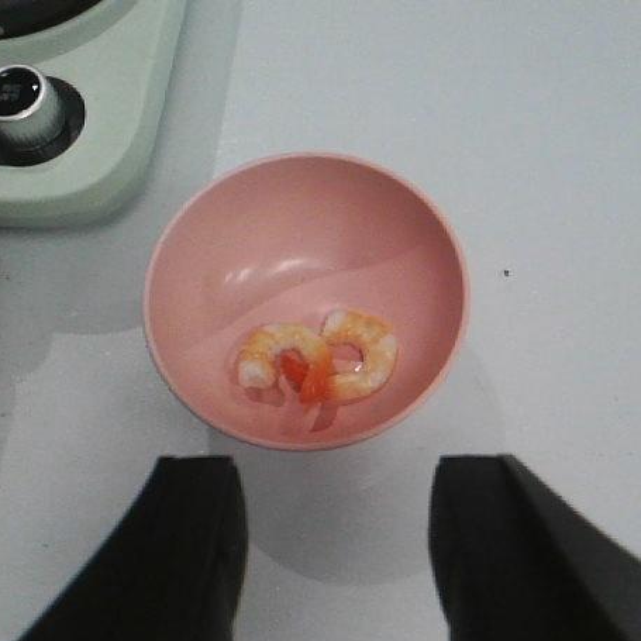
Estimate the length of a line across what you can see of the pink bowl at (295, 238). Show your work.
Actual size ~ 13.3 cm
Opposite edges: (144, 301), (468, 301)
Size in pixels = 468 - 144 = 324 px
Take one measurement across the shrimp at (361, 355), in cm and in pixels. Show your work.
Actual size ~ 4.0 cm
Opposite edges: (356, 312), (366, 395)
Size in pixels = sqrt((366 - 356)**2 + (395 - 312)**2) = 84 px
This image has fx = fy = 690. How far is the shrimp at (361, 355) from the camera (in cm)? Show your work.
Depth = focal length * actual size / size in pixels = 690 * 4.0 / 84 = 32.9 cm
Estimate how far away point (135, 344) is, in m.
0.35
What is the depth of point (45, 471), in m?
0.32
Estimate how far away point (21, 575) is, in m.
0.31
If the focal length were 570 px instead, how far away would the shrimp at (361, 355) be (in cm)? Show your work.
Depth = focal length * actual size / size in pixels = 570 * 4.0 / 84 = 27.1 cm
